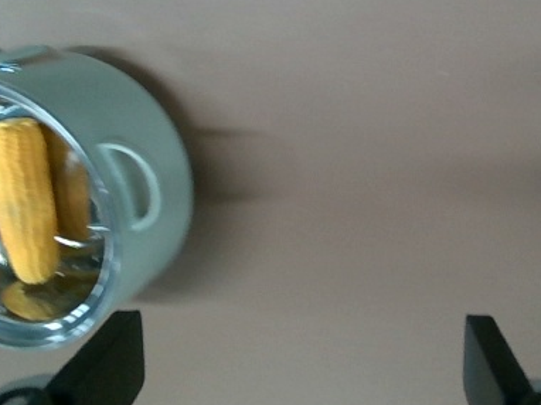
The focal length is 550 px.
<question>Which direction, left or right, aligns the end effector with the pot at (150,190)?</question>
<answer>left</answer>
<question>How far is the pot at (150,190) in front of your fingers, counting only the direction they point (cm)?</question>
<answer>about 29 centimeters</answer>
